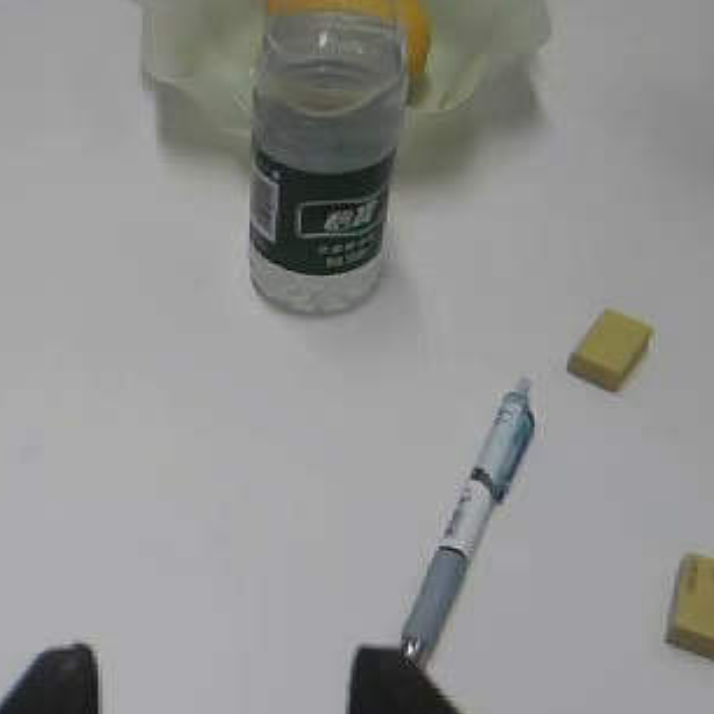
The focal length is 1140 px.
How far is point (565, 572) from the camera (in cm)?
41.1
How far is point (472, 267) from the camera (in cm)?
51.9
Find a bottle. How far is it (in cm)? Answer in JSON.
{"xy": [330, 68], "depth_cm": 42.0}
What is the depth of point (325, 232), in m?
0.464
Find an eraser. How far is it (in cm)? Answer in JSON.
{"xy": [617, 341], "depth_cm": 47.0}
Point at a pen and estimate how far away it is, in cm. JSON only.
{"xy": [512, 430], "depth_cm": 44.5}
